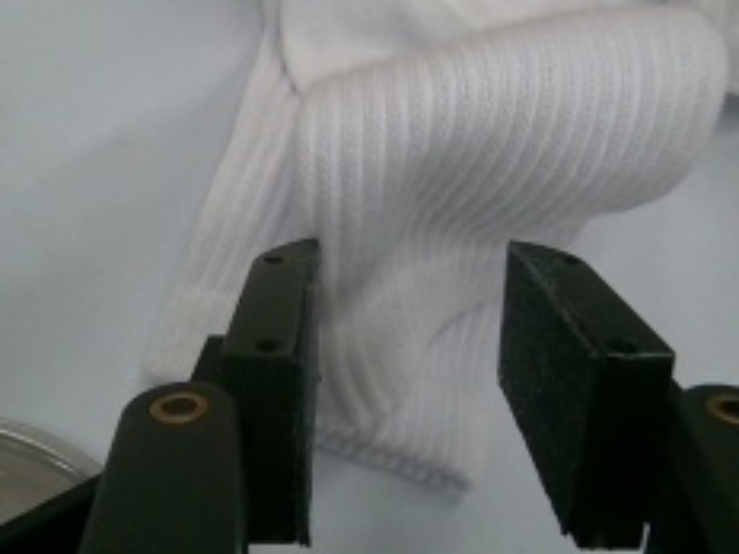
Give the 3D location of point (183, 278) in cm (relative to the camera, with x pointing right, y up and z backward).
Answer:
(-3.7, 0.0, -13.8)

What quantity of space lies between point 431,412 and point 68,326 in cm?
7.2

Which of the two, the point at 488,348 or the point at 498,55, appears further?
the point at 488,348

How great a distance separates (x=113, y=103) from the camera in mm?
143

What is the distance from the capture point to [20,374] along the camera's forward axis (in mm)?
122

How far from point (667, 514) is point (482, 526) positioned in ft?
0.249

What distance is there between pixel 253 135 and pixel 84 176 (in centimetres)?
3.6

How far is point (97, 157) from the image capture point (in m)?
0.138

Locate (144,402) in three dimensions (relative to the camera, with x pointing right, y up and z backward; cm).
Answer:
(-2.4, -1.3, -7.2)

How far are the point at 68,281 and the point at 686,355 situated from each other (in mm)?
146

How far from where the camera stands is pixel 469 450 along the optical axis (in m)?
0.146

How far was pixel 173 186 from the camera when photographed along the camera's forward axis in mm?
142

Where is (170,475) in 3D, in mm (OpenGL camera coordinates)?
(-18, -18, -62)

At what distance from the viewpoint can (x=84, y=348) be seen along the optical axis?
5.02 inches

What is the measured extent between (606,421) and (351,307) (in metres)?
0.056

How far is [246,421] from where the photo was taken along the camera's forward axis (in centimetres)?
7.6

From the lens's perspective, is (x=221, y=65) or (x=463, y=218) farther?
(x=221, y=65)

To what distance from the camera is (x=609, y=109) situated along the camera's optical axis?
120mm

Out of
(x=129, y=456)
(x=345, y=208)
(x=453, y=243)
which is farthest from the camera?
(x=453, y=243)

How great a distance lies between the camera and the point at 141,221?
13.8 cm

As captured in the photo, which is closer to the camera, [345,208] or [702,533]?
[702,533]

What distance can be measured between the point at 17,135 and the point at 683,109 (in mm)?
125

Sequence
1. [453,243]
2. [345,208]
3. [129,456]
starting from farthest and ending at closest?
1. [453,243]
2. [345,208]
3. [129,456]
